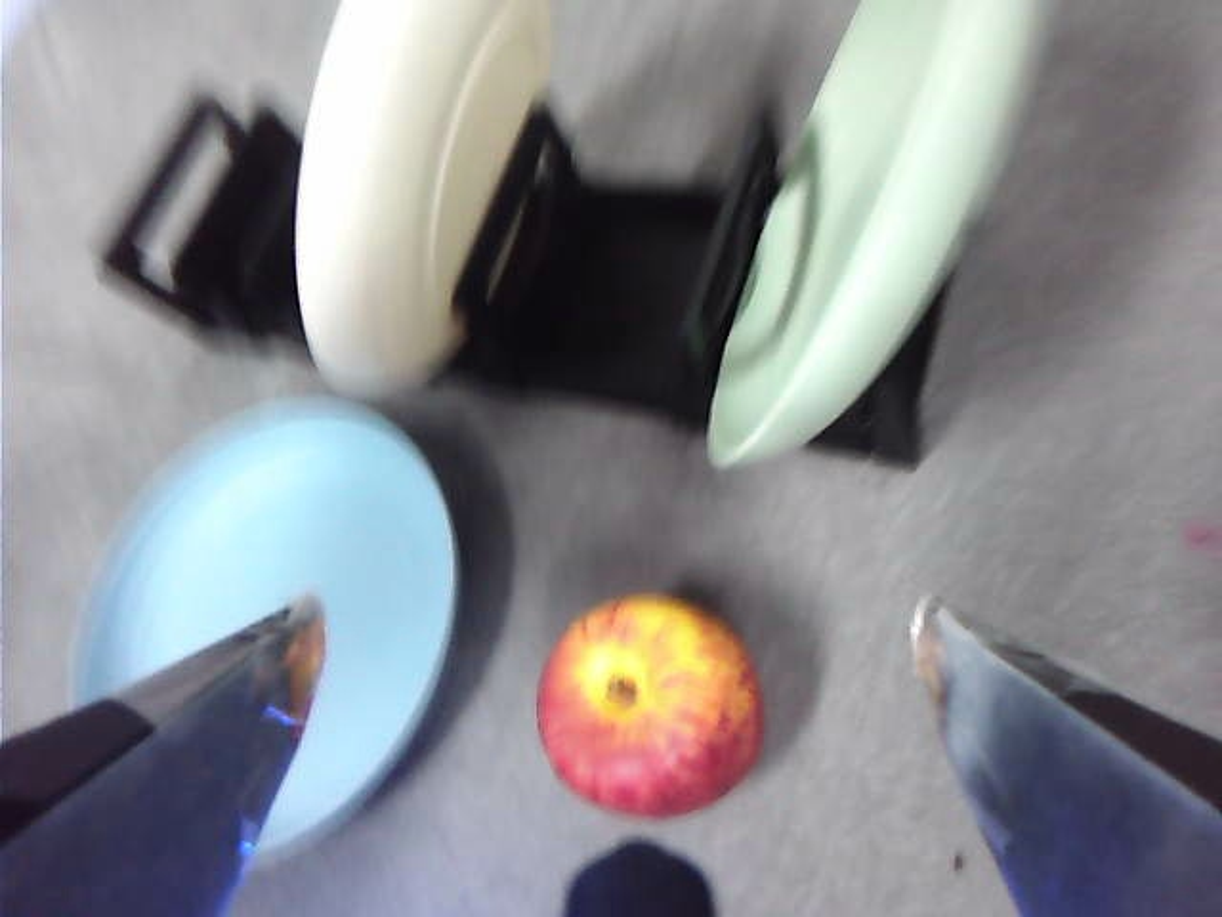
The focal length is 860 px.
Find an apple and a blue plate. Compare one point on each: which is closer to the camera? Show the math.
Apple: pixel (652, 707), depth ~ 26.4 cm
Blue plate: pixel (302, 497), depth ~ 42.3 cm
Compare the depths: 26.4 < 42.3
Closer to the camera: apple
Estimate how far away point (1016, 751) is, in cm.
10.7
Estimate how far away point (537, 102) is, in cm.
37.1
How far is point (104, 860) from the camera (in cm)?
8.3
